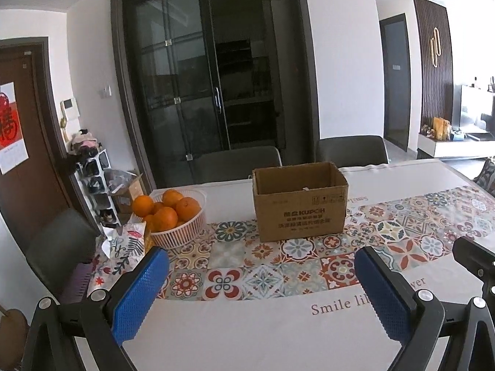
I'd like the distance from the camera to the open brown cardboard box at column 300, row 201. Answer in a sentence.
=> From the viewpoint of this photo, the open brown cardboard box at column 300, row 201 is 53.4 cm away.
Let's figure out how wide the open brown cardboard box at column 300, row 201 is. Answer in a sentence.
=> The breadth of the open brown cardboard box at column 300, row 201 is about 23.3 cm.
